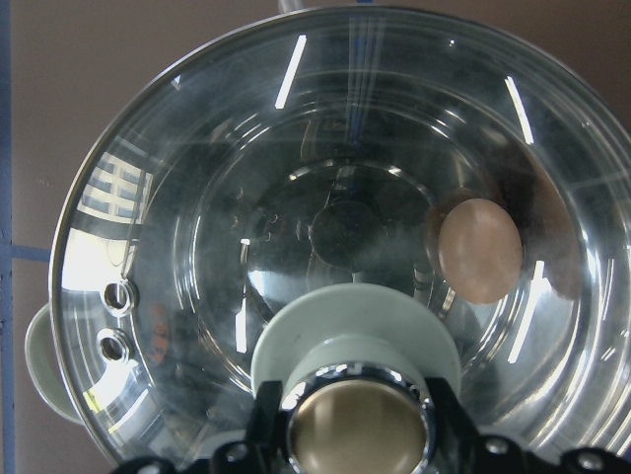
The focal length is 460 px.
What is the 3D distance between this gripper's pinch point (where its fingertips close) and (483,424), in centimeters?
11.4

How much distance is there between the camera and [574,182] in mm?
194

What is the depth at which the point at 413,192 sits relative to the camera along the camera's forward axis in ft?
0.881

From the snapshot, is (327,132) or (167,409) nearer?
(167,409)

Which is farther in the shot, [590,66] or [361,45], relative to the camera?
[590,66]

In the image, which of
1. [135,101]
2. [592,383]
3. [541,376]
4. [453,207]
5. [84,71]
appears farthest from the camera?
[84,71]

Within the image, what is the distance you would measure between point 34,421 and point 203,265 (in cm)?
25.0

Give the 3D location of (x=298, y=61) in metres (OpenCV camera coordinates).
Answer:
(-0.010, -0.071, 0.188)

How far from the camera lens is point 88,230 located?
185mm

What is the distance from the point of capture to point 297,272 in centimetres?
26.6

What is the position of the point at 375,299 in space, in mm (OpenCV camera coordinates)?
(18, 22, 152)

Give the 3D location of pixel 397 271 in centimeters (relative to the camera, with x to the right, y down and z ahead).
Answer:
(4.6, 2.2, 27.6)

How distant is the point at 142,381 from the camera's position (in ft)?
0.682

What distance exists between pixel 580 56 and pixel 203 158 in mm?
240

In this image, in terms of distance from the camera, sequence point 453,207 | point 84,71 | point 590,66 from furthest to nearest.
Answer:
point 84,71 → point 590,66 → point 453,207

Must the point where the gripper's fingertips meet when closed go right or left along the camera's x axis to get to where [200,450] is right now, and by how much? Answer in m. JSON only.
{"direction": "left", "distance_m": 0.066}

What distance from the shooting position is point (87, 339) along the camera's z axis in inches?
7.63

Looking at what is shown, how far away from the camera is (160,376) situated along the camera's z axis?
21.3 cm

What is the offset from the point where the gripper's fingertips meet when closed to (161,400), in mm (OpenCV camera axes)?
(-85, 17, 51)

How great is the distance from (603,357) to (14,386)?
1.324ft

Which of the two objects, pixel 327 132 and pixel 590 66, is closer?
pixel 327 132

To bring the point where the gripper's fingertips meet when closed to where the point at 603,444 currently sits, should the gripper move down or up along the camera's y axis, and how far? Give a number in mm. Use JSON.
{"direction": "down", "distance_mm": 28}

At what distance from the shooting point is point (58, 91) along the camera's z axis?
309 mm

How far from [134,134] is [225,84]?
41 millimetres

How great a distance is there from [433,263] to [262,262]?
0.099 metres

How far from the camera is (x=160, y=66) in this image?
0.301 meters

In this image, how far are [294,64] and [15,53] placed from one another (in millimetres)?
234
